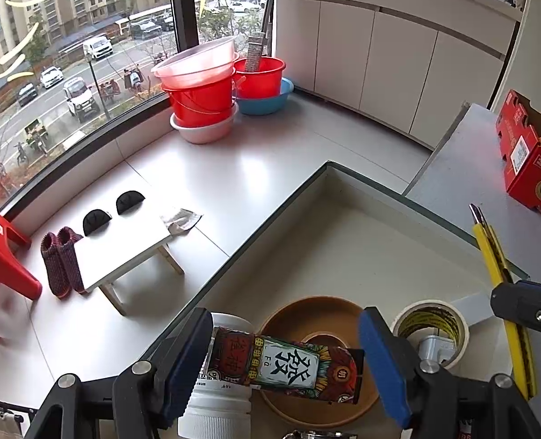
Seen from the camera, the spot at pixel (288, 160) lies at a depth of one hundred fourteen centimetres.
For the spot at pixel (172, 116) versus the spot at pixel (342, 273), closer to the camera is the spot at pixel (342, 273).
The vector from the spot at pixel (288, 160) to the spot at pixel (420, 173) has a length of eighty-nine centimetres.
